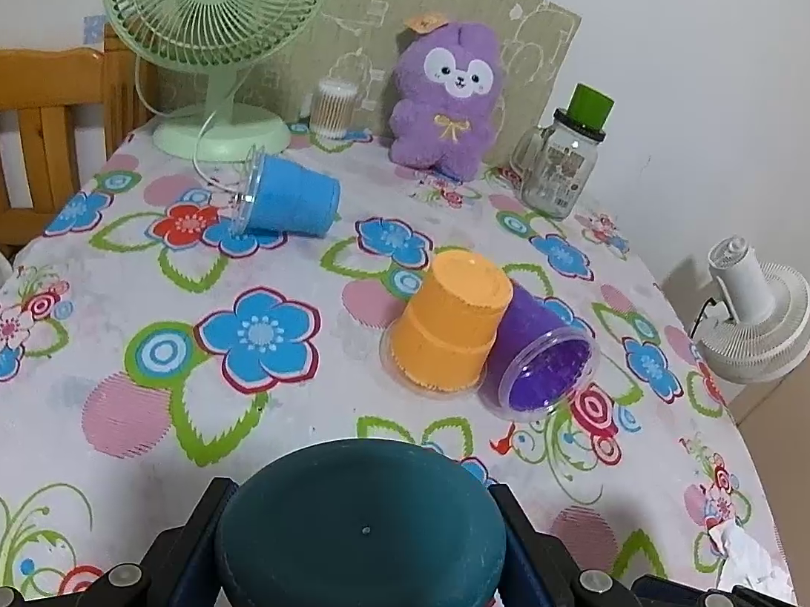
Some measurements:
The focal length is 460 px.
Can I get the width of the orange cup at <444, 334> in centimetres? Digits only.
5.8
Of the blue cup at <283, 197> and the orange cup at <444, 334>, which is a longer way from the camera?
blue cup
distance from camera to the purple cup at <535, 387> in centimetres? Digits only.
32.1
